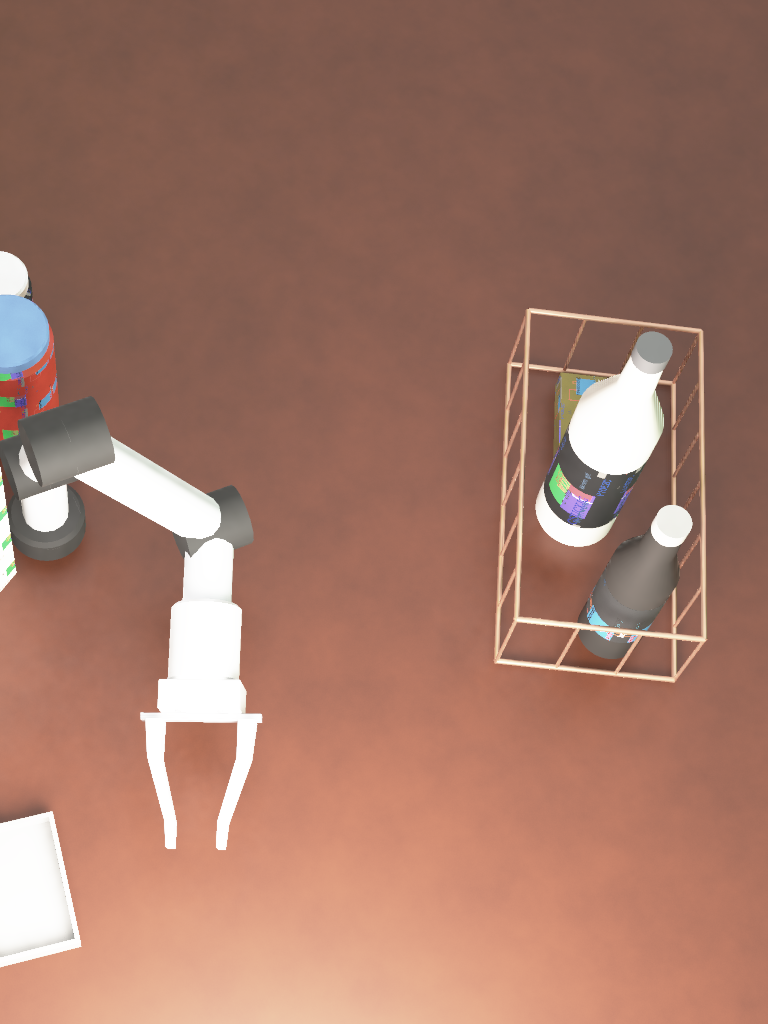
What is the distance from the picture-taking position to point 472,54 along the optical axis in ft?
6.42

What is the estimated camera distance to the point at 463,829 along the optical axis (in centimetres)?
158.1

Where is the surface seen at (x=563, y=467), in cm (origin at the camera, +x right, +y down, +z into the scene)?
(16.0, -4.0, 162.0)

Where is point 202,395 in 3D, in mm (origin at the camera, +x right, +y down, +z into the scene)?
(-173, -111, 1737)

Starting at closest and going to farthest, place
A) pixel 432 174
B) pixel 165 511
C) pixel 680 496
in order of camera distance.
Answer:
pixel 165 511, pixel 680 496, pixel 432 174

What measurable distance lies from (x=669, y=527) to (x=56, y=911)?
59.5 centimetres

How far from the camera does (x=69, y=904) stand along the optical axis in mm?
1497

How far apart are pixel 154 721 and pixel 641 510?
0.53 meters

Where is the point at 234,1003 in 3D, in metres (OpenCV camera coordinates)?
(-0.123, 0.403, 1.494)

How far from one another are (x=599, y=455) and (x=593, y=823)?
324 mm

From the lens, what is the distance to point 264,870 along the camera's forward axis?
5.069ft

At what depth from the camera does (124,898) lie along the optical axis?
1521 millimetres

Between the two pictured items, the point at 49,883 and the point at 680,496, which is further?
the point at 680,496

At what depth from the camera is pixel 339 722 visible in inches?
63.40

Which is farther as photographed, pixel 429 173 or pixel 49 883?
pixel 429 173

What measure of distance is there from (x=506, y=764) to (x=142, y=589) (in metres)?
0.36

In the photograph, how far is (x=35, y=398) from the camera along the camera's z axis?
1614 millimetres

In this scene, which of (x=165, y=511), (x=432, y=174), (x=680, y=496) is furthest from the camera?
(x=432, y=174)

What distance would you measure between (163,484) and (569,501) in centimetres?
40.1

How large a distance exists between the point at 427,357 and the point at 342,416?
10.9 cm

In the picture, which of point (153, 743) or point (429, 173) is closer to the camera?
point (153, 743)

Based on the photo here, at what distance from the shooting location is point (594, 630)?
1.57m

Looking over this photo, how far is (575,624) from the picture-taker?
5.129 ft
